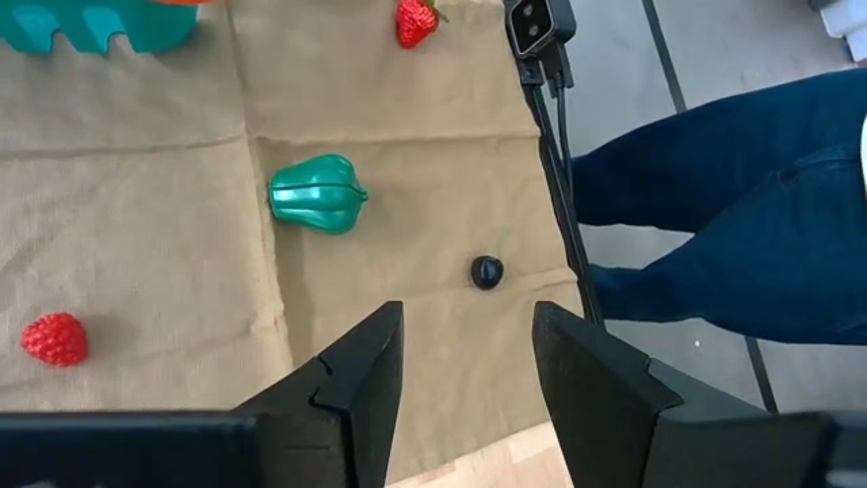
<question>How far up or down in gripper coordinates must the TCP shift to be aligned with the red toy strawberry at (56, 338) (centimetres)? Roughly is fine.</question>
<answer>The gripper should go 6 centimetres down.</answer>
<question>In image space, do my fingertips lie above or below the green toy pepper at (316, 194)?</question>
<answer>In the image, the fingertips are below the green toy pepper at (316, 194).</answer>
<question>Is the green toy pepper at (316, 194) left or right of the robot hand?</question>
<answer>Left, that's it.</answer>
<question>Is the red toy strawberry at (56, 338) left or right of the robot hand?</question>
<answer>Left, that's it.</answer>
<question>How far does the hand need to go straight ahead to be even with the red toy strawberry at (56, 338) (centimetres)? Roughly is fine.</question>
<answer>I'd say 9 centimetres.</answer>
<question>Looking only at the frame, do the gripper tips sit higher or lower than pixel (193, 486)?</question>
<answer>The gripper tips are higher in the frame.</answer>
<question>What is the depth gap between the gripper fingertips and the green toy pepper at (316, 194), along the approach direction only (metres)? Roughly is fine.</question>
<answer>Estimated 0.16 metres.</answer>
